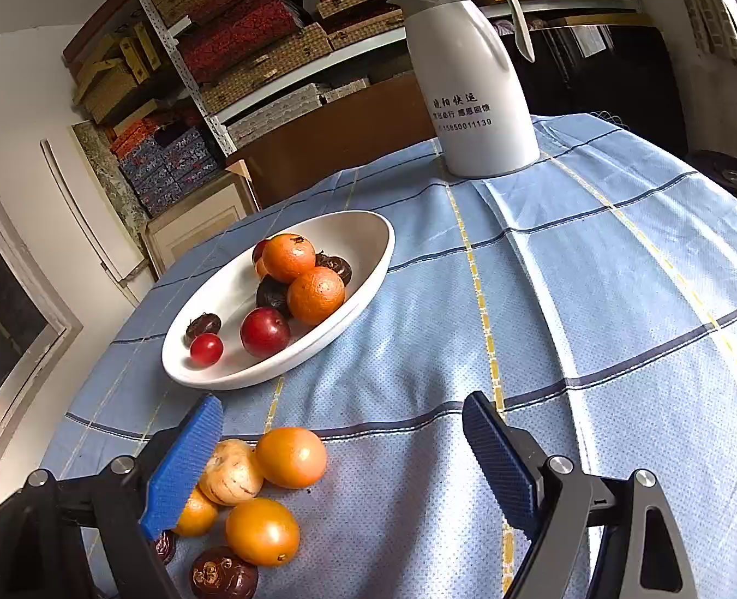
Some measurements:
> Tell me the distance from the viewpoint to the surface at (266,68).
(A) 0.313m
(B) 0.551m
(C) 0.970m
C
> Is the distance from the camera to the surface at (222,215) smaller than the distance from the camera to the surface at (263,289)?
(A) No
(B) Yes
A
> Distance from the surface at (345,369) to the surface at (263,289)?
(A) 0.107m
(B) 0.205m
A
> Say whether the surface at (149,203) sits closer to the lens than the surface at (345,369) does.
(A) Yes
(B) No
B
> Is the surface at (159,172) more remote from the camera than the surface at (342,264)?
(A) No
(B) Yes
B
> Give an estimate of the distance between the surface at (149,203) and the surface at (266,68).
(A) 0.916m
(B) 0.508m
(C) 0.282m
A
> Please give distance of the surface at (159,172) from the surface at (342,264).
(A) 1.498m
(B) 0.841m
A
